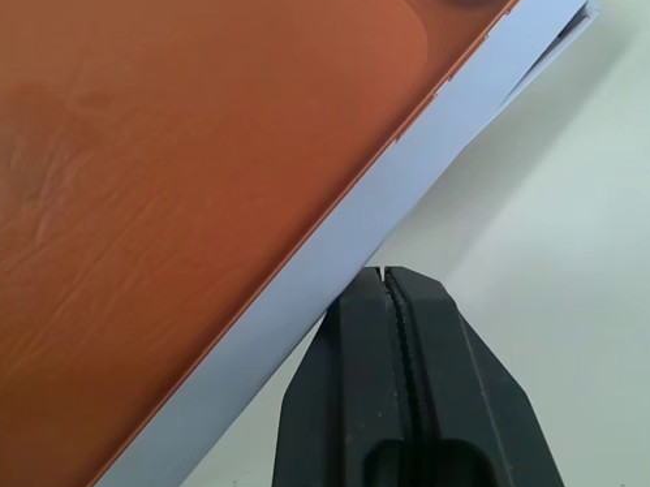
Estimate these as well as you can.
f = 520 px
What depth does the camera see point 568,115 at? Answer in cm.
Around 14.4 cm.
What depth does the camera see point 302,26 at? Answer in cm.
Around 8.7 cm.
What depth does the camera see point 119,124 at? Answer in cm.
Around 8.3 cm.
